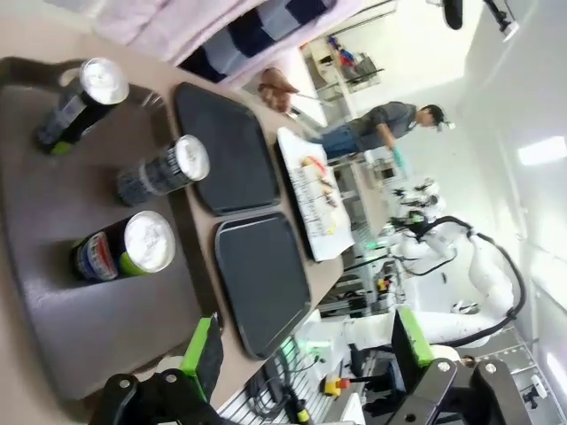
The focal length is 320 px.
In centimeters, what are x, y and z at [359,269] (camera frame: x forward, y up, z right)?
(298.1, -39.3, 66.4)

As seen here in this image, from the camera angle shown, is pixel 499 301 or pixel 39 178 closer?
pixel 39 178

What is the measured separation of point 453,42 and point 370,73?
4.420 feet

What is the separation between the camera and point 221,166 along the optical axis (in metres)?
0.60

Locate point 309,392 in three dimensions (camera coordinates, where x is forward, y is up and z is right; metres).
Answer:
(1.042, -0.588, 0.072)

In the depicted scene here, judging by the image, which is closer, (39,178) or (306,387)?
(39,178)

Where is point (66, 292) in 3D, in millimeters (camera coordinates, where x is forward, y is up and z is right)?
(268, -66, -228)

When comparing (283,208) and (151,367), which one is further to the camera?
(283,208)

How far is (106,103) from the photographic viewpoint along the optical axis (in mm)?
233

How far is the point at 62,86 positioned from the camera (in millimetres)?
294

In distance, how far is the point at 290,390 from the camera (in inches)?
35.67

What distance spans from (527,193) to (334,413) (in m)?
4.00

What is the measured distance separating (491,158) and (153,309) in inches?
202.95

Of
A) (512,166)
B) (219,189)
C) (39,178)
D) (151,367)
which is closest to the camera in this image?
(39,178)

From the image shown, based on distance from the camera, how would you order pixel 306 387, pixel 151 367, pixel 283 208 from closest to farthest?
1. pixel 151 367
2. pixel 283 208
3. pixel 306 387

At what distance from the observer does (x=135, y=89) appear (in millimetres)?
403

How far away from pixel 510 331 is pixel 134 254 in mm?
5957

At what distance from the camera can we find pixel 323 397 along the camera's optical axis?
3.725ft

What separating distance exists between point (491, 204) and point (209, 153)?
510.3 cm

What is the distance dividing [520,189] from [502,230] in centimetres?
80.1

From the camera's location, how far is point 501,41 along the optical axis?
2936 mm

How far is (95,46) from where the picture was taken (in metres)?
0.35

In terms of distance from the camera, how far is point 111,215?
344 mm
